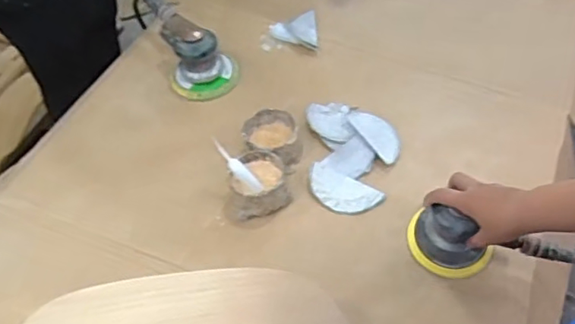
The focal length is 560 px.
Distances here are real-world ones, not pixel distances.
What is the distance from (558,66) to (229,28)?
0.597m

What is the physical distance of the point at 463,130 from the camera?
87.2 centimetres

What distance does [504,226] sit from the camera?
634mm

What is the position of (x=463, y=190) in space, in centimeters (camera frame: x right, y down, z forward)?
(22.0, 3.5, 68.5)

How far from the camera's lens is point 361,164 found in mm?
841

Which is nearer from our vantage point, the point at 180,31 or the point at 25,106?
the point at 180,31

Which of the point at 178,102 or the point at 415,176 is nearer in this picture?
the point at 415,176

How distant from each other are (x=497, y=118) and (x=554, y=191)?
32.0cm

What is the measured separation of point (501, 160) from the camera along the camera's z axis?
856mm

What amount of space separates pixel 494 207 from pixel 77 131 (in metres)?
0.654

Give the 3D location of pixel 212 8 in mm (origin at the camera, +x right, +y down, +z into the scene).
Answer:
(-139, -289, 1108)

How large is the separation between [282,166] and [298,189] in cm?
4.1

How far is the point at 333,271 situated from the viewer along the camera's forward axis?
75.9 cm

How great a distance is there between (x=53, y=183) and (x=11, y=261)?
0.125 metres

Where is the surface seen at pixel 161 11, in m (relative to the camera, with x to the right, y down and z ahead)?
(-0.214, -0.258, 1.015)

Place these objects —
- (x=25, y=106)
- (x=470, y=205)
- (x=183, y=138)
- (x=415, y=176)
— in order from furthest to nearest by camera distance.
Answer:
(x=25, y=106), (x=183, y=138), (x=415, y=176), (x=470, y=205)

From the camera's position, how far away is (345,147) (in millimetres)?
866

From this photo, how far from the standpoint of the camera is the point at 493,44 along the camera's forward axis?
989 millimetres

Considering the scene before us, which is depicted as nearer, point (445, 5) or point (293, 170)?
point (293, 170)

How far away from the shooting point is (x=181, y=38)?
95.9 centimetres

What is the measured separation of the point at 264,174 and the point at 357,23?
369 millimetres

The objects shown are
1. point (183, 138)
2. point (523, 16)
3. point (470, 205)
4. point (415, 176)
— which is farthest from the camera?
point (523, 16)

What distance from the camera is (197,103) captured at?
95.5 centimetres
